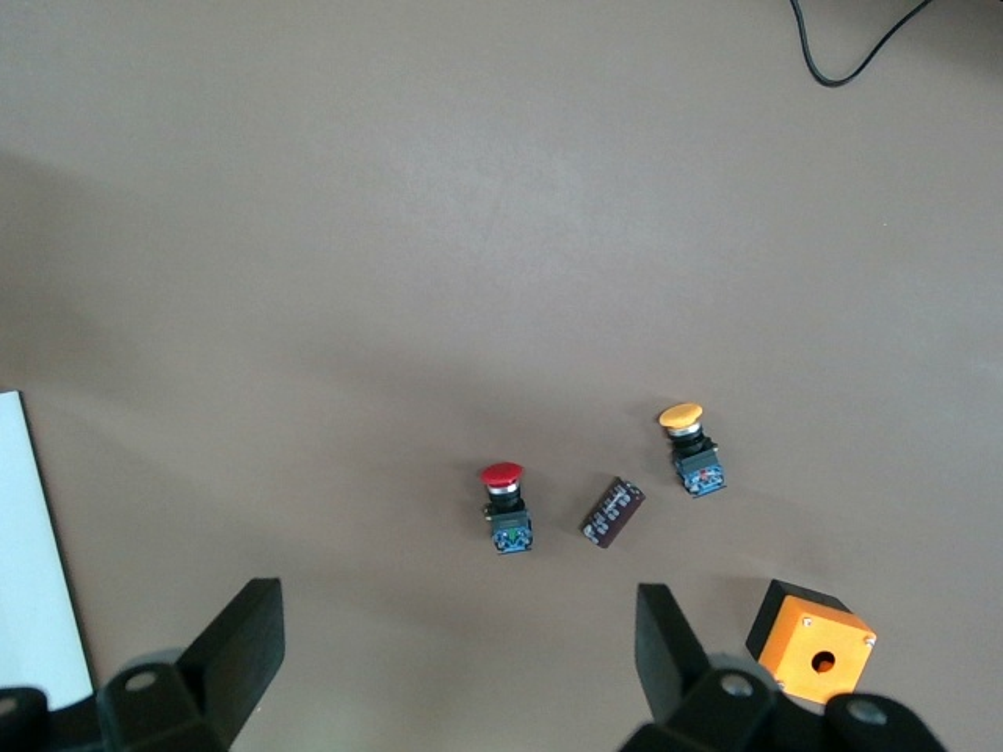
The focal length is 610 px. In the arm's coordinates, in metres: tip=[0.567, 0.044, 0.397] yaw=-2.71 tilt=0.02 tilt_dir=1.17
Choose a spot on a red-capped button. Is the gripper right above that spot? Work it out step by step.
Red-capped button: at (503, 473)
Spot straight below the gripper: (496, 386)
Gap right in the image ≈ 0.006 m
Gap up in the image ≈ -0.075 m
Image right, in the arm's axes = (cos(yaw), sin(yaw)) = (cos(-2.71), sin(-2.71)) = (-0.908, -0.418)
Image up, in the arm's axes = (-sin(yaw), cos(yaw)) = (0.418, -0.908)
Move = gap right * image right + gap up * image up = 0.006 * (-0.908, -0.418) + (-0.075) * (0.418, -0.908) = (-0.037, 0.066) m
New position = tip + move = (0.567, 0.044) + (-0.037, 0.066) = (0.530, 0.110) m
Distance to move = sqrt((-0.037)^2 + 0.066^2) = 0.076 m
Lined up (within 0.02 m)? 0.076 >= 0.02, so no
